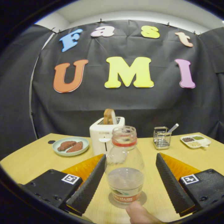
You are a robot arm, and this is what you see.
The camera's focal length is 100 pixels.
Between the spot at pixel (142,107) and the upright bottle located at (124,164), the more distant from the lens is the spot at pixel (142,107).
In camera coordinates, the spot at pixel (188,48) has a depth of 56.8 cm.
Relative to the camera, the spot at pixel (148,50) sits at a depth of 65.1 cm.
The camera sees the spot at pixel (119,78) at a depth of 68.3 cm.
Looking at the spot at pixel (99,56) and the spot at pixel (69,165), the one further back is the spot at pixel (99,56).
